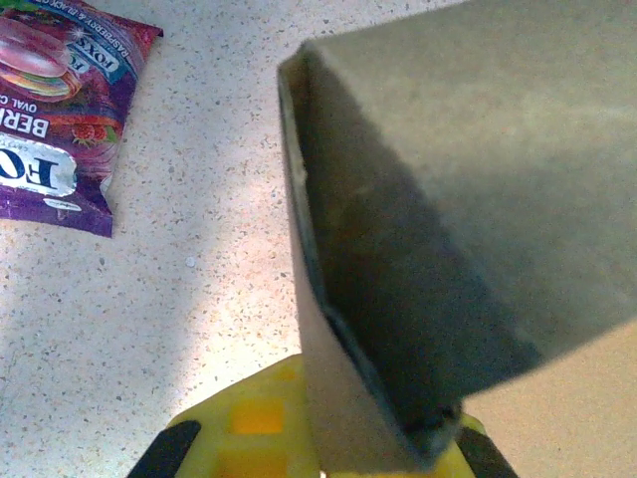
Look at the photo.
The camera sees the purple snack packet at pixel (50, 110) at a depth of 24 cm.
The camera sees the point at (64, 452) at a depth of 29 cm.
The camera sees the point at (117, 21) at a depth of 26 cm.
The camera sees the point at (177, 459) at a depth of 5 cm.
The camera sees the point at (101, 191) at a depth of 27 cm.
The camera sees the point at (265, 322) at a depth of 31 cm.
